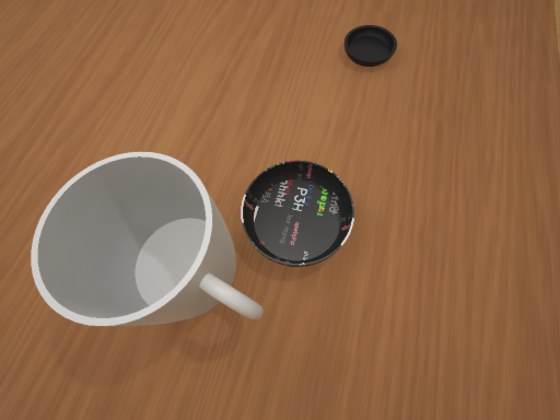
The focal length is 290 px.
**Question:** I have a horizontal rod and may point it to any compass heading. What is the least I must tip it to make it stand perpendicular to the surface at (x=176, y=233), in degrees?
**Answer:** 90

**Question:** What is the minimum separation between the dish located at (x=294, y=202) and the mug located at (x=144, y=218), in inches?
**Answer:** 0.5

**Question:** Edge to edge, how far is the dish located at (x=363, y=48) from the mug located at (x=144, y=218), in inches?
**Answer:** 9.2

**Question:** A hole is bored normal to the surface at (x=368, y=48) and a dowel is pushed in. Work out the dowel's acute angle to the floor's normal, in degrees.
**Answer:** 0

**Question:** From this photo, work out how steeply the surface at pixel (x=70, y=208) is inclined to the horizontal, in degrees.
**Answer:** 90

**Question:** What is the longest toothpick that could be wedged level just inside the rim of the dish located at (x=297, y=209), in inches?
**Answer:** 3.6

